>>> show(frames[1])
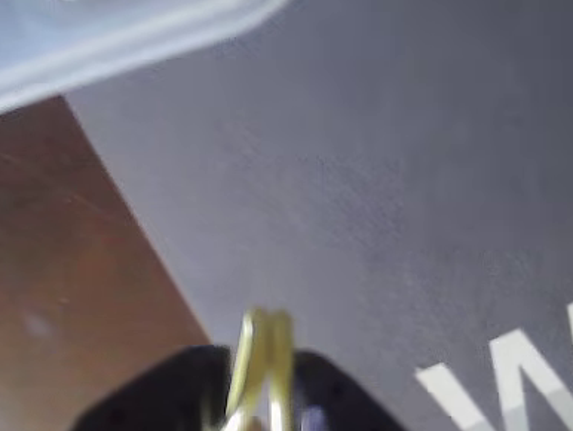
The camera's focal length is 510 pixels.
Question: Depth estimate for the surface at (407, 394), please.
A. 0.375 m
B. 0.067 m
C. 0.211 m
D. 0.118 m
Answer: C

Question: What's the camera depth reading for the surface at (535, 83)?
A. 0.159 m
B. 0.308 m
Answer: A

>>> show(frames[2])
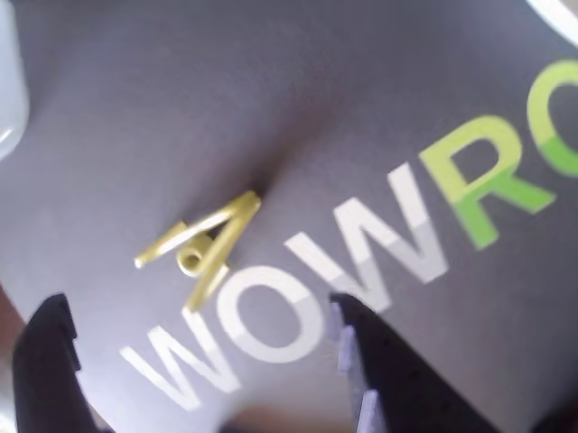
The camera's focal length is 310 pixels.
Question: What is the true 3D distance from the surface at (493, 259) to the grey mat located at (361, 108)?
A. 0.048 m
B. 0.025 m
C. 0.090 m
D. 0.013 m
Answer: C

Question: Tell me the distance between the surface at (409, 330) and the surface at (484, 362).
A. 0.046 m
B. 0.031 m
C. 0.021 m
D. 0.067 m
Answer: A

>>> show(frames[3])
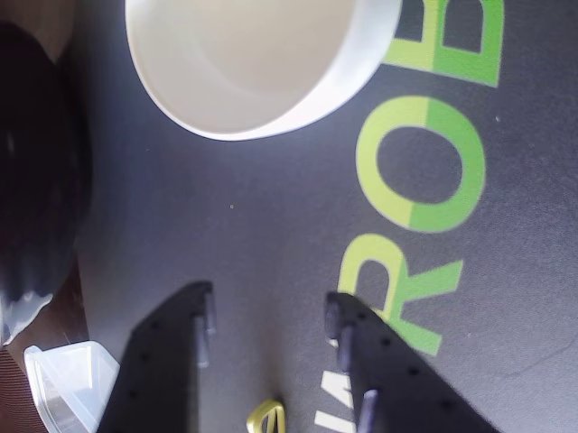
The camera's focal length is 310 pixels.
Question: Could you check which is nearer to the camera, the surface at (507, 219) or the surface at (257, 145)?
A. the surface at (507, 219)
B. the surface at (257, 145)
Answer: A

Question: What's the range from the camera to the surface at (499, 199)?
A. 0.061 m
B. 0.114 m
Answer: B

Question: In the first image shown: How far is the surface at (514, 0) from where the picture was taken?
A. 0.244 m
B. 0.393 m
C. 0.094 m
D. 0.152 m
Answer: D

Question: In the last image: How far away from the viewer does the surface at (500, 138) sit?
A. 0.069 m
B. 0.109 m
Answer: B

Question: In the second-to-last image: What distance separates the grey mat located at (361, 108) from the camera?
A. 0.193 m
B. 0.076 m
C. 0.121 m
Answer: C

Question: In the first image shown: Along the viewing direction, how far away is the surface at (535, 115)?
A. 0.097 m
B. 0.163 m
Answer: B

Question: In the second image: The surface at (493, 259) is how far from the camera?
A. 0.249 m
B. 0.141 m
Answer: B

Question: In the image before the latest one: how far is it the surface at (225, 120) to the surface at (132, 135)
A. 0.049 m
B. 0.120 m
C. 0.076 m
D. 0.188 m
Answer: A

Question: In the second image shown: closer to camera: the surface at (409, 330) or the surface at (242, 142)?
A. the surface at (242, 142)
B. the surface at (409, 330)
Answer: A

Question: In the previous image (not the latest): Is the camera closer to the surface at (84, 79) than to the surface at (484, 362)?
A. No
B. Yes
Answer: B

